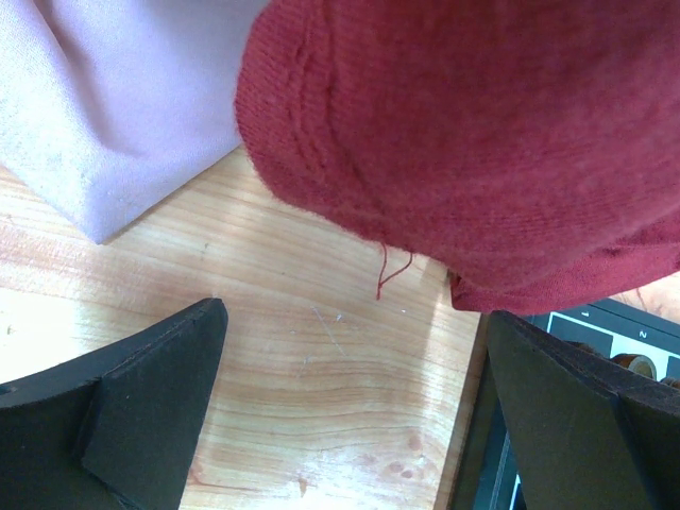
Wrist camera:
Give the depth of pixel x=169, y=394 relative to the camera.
roughly 0.109 m
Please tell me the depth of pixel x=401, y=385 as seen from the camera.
roughly 0.170 m
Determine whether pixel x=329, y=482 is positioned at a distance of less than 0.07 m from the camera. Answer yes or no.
no
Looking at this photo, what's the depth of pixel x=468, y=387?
roughly 0.177 m
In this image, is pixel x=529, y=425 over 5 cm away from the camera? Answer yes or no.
yes
